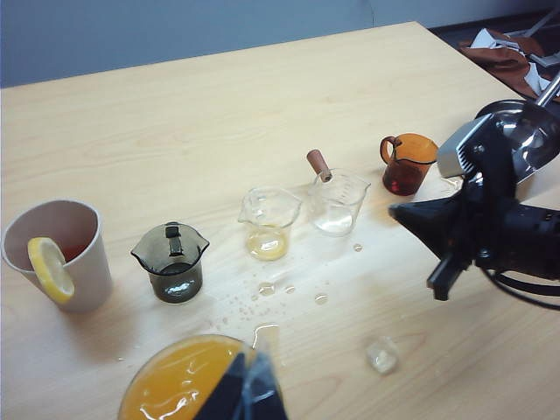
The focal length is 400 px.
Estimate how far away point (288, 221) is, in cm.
48.0
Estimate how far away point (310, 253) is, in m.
0.454
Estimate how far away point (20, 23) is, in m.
1.439
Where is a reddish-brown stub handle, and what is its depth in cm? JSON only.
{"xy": [316, 159], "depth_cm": 49.7}
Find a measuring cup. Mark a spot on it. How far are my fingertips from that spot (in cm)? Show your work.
Where the fingertips would meet: at (248, 370), depth ≈ 9.5 cm
Measuring cup: at (269, 213), depth ≈ 48.6 cm
Forward = object depth - fingertip depth = 48.6 - 9.5 = 39.1 cm
Right of the fingertips ≈ -1.3 cm
Down from the fingertips ≈ -3.4 cm
Total distance = √(forward² + right² + down²) = √(39.1² + (-1.3)² + (-3.4)²) = 39.3 cm
